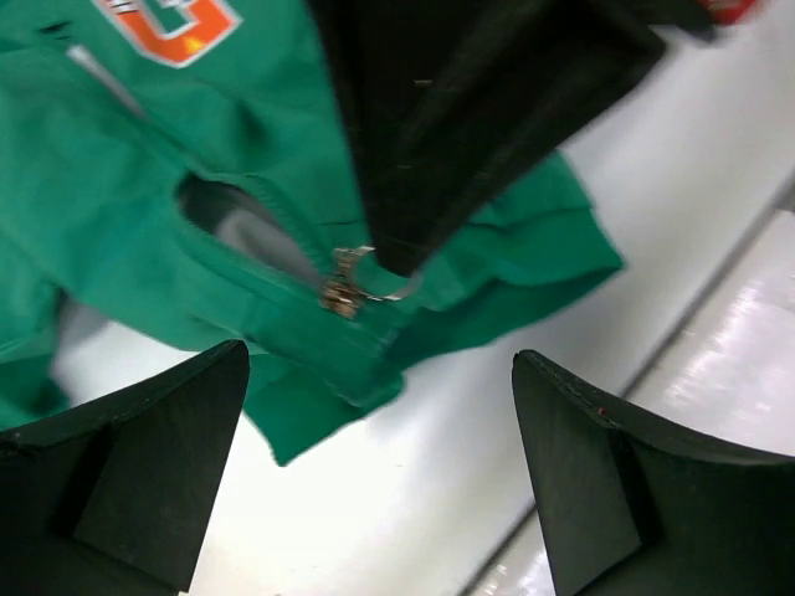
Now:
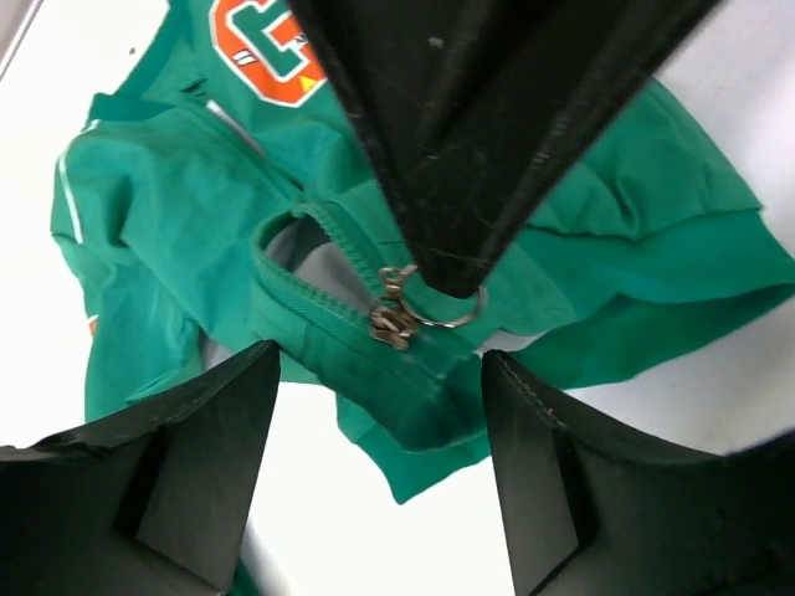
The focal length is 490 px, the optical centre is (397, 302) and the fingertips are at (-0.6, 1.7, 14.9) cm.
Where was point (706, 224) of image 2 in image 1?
[555, 218]
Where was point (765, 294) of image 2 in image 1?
[592, 276]
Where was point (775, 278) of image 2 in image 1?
[601, 263]
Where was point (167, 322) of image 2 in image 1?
[14, 284]
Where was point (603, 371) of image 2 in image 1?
[469, 337]
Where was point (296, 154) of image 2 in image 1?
[179, 115]
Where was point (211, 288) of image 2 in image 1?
[79, 249]
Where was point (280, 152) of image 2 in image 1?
[160, 111]
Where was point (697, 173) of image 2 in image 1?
[548, 176]
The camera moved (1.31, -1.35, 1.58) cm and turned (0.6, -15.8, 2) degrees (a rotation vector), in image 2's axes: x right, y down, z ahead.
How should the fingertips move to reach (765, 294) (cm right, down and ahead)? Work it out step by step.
In image 1: (592, 276)
Lens distortion: small
Without the rotation = (592, 276) rotated by (-0.6, 15.8, -2) degrees = (772, 267)
Shift in y = 267 - 294 = -27 px
Pixels from centre = 267 - 302 = -35 px
Depth = (focal length × move down - pixels from centre × move ahead) / shift = (490 × (-1.35) - (-35) × 1.58) / (-27) = (-661.5 - (-55.3)) / (-27) = -606.2 / (-27) = 22.5 cm
Right of the camera ≈ 17.2 cm
Down from the camera ≈ -0.4 cm
Offset = (right, down, depth) - fingertips = (17.2, -0.4, 22.5) - (-0.6, 1.7, 14.9) = (17.8, -2.1, 7.6) cm
Would closing now pinch that exact spot? no
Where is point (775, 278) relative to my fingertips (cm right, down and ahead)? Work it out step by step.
In image 1: (601, 263)
Lens distortion: small
Without the rotation = (601, 263) rotated by (-0.6, 15.8, -2) degrees = (783, 251)
Shift in y = 251 - 278 = -27 px
Pixels from centre = 251 - 302 = -51 px
Depth = (focal length × move down - pixels from centre × move ahead) / shift = (490 × (-1.35) - (-51) × 1.58) / (-27) = (-661.5 - (-80.58)) / (-27) = -580.92 / (-27) = 21.5 cm
Right of the camera ≈ 16.9 cm
Down from the camera ≈ -1.1 cm
Offset = (right, down, depth) - fingertips = (16.9, -1.1, 21.5) - (-0.6, 1.7, 14.9) = (17.5, -2.8, 6.6) cm
Would closing now pinch that exact spot? no
